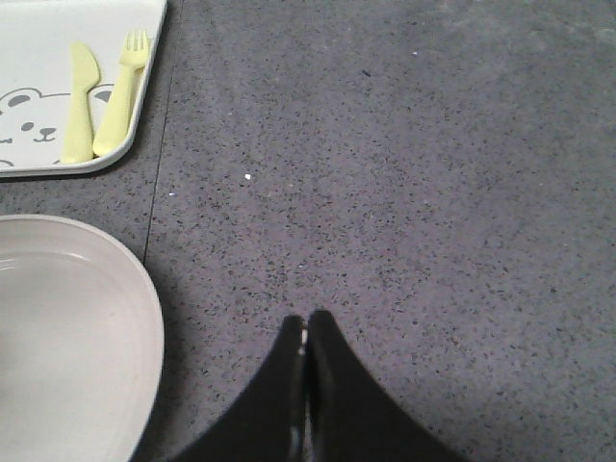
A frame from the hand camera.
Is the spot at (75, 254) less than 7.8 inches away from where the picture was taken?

No

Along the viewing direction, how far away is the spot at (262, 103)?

About 39.6 centimeters.

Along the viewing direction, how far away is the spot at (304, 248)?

I'd say 29.9 centimeters.

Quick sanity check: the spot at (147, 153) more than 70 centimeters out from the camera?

No

